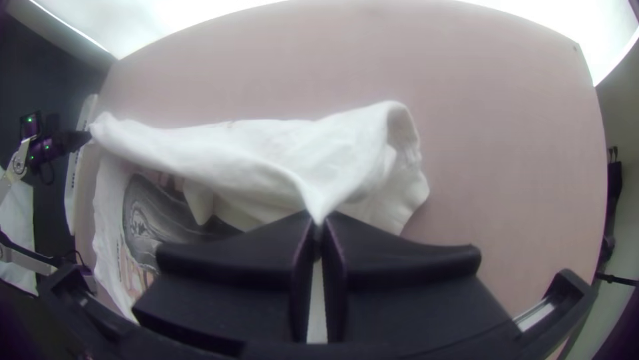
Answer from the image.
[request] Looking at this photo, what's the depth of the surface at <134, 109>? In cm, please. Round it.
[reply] Approximately 34 cm.
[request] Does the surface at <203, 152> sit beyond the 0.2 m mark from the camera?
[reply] no
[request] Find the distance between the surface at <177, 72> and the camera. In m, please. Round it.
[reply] Around 0.31 m.
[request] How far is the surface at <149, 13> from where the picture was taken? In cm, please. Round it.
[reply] Looks like 43 cm.
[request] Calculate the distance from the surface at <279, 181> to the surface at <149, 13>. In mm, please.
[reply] Approximately 714 mm.
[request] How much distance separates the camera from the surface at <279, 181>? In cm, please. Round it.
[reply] It's roughly 12 cm from the lens.
